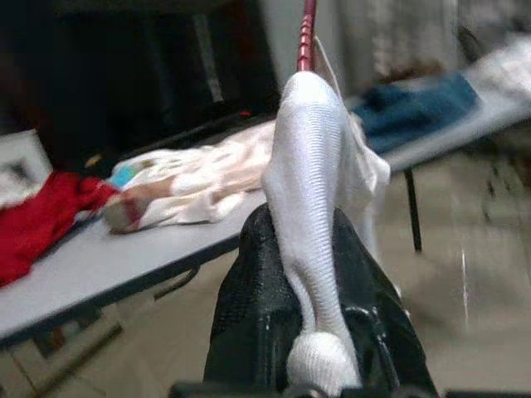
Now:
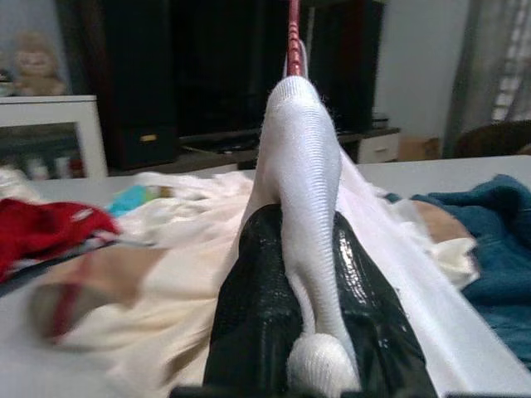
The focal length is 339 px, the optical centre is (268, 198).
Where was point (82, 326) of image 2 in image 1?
[148, 211]
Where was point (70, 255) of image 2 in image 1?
[101, 211]
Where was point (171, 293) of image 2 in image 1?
[191, 189]
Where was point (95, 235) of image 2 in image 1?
[112, 197]
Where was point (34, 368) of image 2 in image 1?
[131, 236]
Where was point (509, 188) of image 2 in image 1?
[375, 92]
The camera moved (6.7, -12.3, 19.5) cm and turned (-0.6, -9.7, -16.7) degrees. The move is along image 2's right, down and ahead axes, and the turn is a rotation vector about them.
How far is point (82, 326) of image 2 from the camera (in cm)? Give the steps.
Same point in image 1: (148, 211)
Lens distortion: small
Without the rotation = (148, 211) rotated by (0.6, 9.7, 16.7) degrees = (210, 182)
Parallax in y = 182 − 326 = -144 px
Pixels from centre = 182 − 198 = -16 px
Depth = (focal length × move down − pixels from centre × move ahead) ÷ parallax = (339 × (-12.3) − (-16) × 19.5) ÷ (-144) = (-4169.7 − (-312)) ÷ (-144) = -3857.7 ÷ (-144) = 26.8 cm
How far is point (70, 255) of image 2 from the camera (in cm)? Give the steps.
Same point in image 1: (101, 211)
Lens distortion: small
Without the rotation = (101, 211) rotated by (0.6, 9.7, 16.7) degrees = (170, 169)
Parallax in x = 170 − 70 = 100 px
Pixels from centre = 170 − 268 = -98 px
Depth = (focal length × move right − pixels from centre × move ahead) ÷ parallax = (339 × 6.7 − (-98) × 19.5) ÷ 100 = (2271.3 − (-1911)) ÷ 100 = 4182.3 ÷ 100 = 41.8 cm
